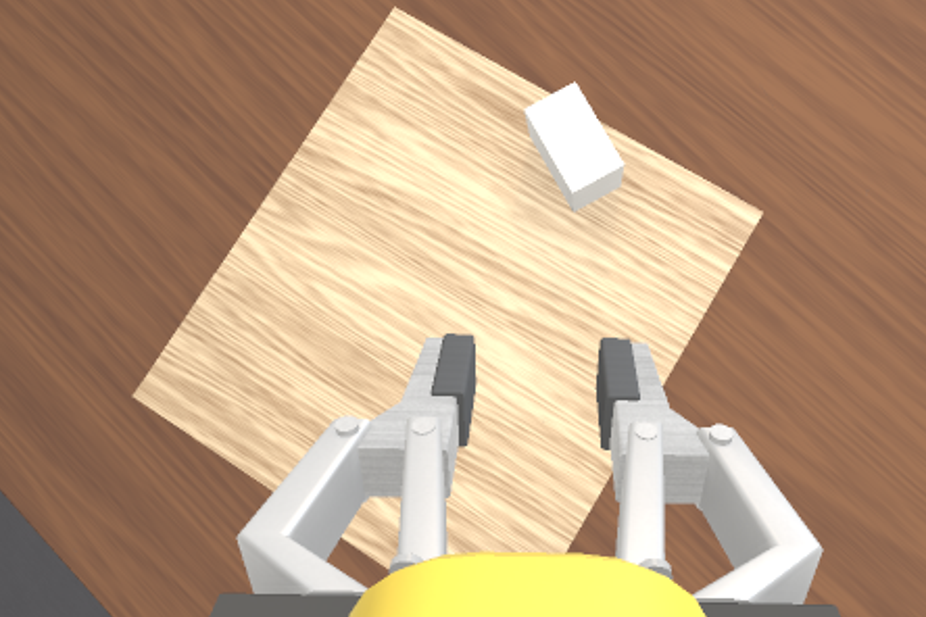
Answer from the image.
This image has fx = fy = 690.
Q: What's the distance to the block located at (574, 146) from the camera position? Measure in millimeters.
A: 402
Q: How far am I from the spot at (714, 328), measured at the fingertips? Measure in millimeters.
A: 282
Q: Would the jaws have to travel up or down in the wrist-cam image to be aimed directly at the spot at (924, 611)?
A: down
